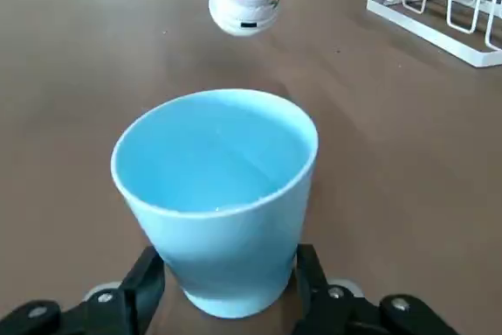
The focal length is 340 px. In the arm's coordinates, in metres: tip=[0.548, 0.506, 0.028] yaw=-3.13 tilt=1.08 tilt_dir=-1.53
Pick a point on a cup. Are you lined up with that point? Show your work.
Cup: at (219, 198)
Where the gripper would land if lowered vertically: (237, 286)
Gap right in the picture ≈ -0.009 m
Gap up in the picture ≈ 0.034 m
Picture right, in the arm's axes = (cos(yaw), sin(yaw)) = (cos(-3.13), sin(-3.13)) = (-1.000, -0.012)
Picture up, in the arm's axes = (-sin(yaw), cos(yaw)) = (0.012, -1.000)
Move = gap right × picture right + gap up × picture up = -0.009 × (-1.000, -0.012) + 0.034 × (0.012, -1.000) = (0.009, -0.034) m
Goal = tip + move = (0.548, 0.506) + (0.009, -0.034) = (0.557, 0.472) m
Length of the move = √(0.009² + (-0.034)²) = 0.035 m
Lined up (within 0.02 m)? 0.035 ≥ 0.02, so no
